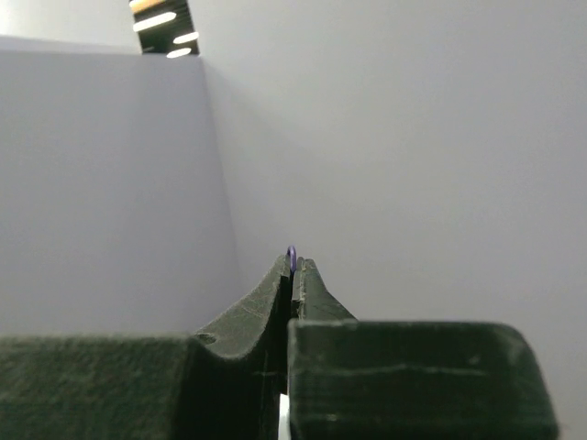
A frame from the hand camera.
Query: Estimate how far the spot at (350, 214) lies from the spot at (113, 171) in the physical scene. Answer in centimetres. Leave out the unit.
Result: 47.4
Query: Figure out the depth difference between the spot at (185, 265) and the closer spot at (75, 329)
Answer in centimetres. Leave out the unit.
Result: 18.0
Query: Which is the far one, the spot at (523, 240) or the spot at (241, 36)?
Result: spot at (241, 36)
Query: Depth to the spot at (113, 171), please. Answer in centimetres. Leave out the unit.
Result: 79.2
Query: dist the spot at (157, 244) to the spot at (75, 329)? Answer in centimetres. Leave out the unit.
Result: 22.2
Query: What depth would a depth sensor at the camera report for the spot at (157, 244)? Answer in centimetres. Leave out the unit.
Result: 87.2
